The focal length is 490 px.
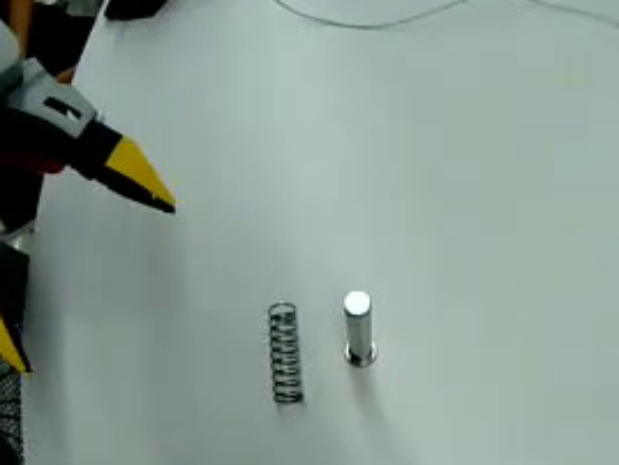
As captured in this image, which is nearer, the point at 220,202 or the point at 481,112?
the point at 220,202

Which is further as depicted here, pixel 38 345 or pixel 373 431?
pixel 38 345

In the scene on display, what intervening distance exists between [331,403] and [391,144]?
0.608 ft

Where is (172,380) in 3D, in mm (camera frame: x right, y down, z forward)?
(-79, 77, 255)

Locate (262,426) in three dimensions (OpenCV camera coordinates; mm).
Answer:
(-28, 96, 235)

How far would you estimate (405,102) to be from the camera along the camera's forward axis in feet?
1.195

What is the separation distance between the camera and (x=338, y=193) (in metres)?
0.316

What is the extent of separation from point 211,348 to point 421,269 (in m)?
0.128

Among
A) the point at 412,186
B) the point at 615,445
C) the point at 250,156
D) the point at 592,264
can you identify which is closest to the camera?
the point at 615,445

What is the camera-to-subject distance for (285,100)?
0.377m

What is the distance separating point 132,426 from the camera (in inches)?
9.52

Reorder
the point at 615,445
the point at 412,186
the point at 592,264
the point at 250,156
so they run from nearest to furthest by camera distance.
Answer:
the point at 615,445 → the point at 592,264 → the point at 412,186 → the point at 250,156

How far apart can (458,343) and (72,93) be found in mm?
260

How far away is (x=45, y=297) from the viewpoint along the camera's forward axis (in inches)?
11.68

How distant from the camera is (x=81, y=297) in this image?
0.961ft

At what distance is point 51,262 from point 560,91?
1.374 ft

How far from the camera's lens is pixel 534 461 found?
20.6cm

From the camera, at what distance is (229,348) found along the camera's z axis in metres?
0.262

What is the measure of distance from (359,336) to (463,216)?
12.2 centimetres

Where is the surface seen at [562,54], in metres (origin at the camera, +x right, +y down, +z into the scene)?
(0.228, -0.179, 0.401)

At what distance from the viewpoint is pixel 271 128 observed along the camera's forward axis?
359 millimetres

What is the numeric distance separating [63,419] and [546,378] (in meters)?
0.278

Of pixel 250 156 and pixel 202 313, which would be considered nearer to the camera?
pixel 202 313
